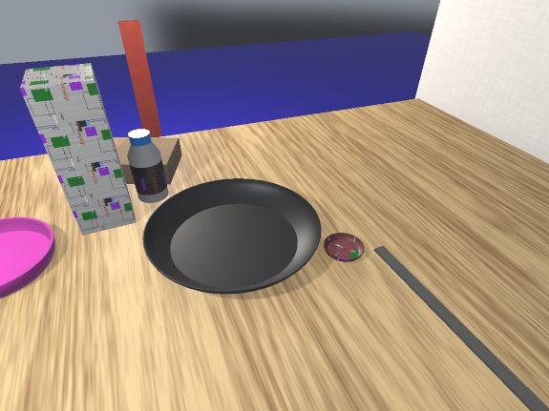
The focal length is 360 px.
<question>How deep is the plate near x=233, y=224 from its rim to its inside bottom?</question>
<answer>28 millimeters</answer>
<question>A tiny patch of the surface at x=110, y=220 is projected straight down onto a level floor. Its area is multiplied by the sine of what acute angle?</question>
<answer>0°</answer>
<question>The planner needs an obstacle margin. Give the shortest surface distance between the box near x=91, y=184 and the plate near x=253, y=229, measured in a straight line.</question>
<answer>38 millimeters</answer>
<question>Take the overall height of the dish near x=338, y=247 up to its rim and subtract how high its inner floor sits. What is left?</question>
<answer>8 millimeters</answer>
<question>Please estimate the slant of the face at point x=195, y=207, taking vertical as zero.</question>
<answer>56°</answer>
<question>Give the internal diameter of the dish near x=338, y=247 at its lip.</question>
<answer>52 millimeters</answer>
